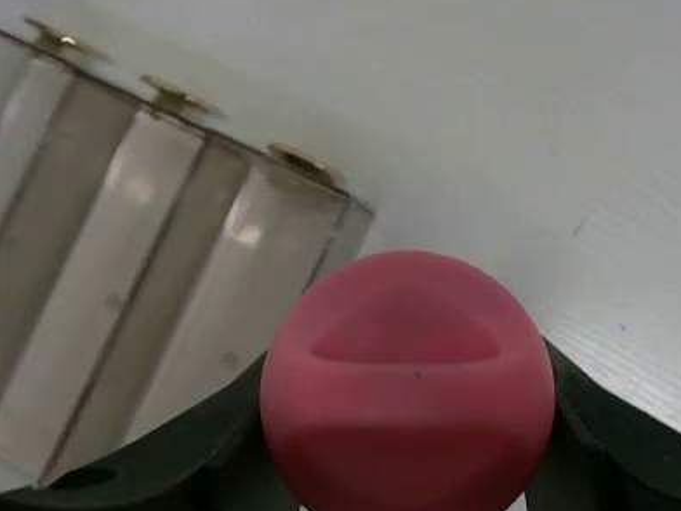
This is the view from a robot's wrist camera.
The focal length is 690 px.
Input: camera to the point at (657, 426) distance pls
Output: Around 88 millimeters.
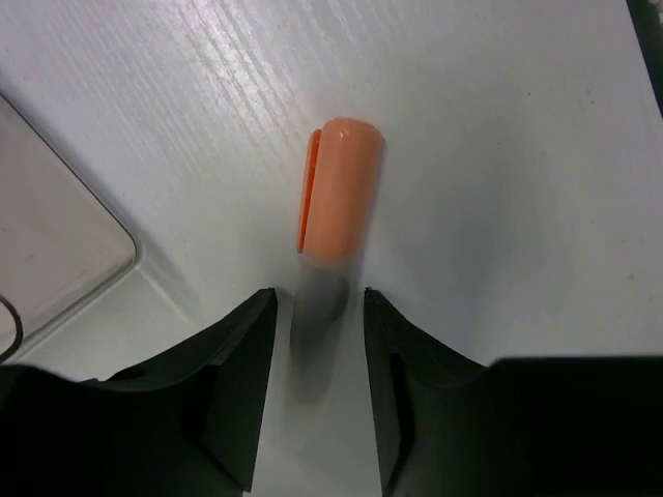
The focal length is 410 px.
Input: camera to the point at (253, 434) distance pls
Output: Around 112 millimeters.
